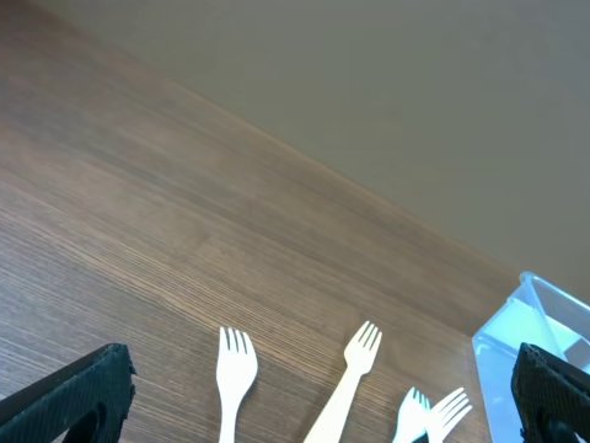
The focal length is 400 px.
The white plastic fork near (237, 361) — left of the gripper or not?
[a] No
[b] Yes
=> [b]
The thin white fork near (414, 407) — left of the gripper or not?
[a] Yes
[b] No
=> [b]
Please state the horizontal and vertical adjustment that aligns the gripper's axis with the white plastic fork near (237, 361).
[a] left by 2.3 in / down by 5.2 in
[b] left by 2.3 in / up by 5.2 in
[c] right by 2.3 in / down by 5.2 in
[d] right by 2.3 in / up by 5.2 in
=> [a]
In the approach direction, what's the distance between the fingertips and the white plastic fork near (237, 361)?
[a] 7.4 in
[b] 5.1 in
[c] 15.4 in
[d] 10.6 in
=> [b]
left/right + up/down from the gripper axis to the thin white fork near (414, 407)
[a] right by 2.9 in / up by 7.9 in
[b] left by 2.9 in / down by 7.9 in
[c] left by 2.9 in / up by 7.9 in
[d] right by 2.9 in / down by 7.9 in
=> [d]
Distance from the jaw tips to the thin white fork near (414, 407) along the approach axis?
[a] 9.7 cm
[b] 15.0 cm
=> [b]
